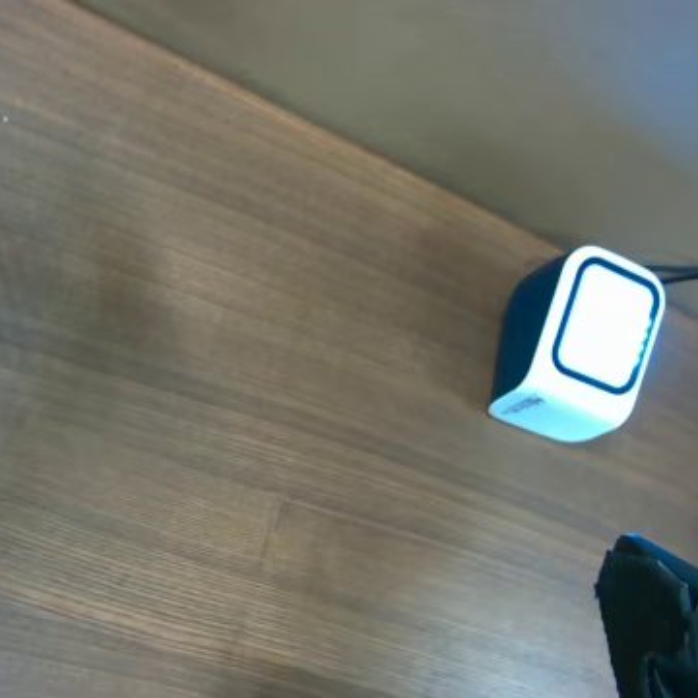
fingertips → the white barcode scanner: 15.4 inches
